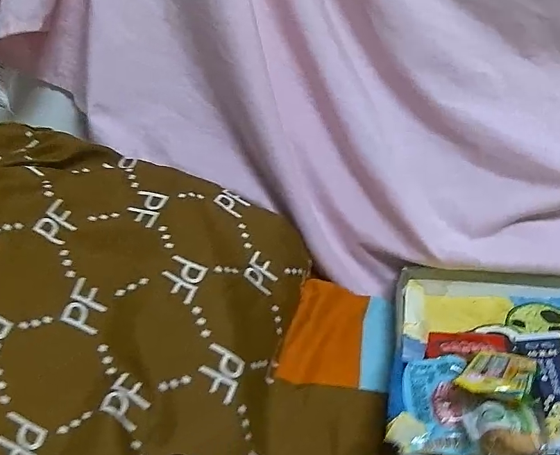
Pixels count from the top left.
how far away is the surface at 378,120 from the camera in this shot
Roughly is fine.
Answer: 50 cm
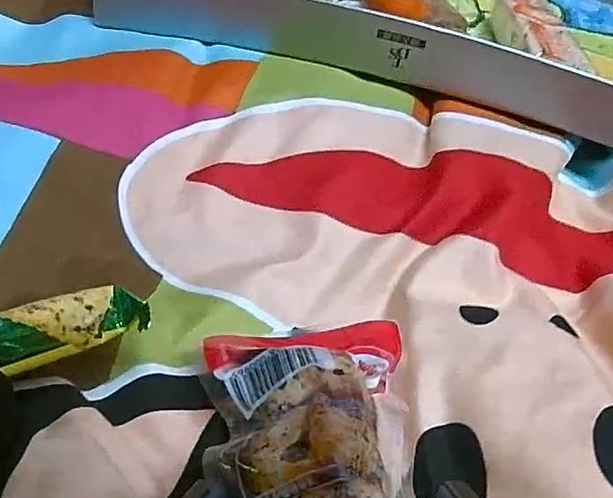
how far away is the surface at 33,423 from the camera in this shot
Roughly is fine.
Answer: 16 cm
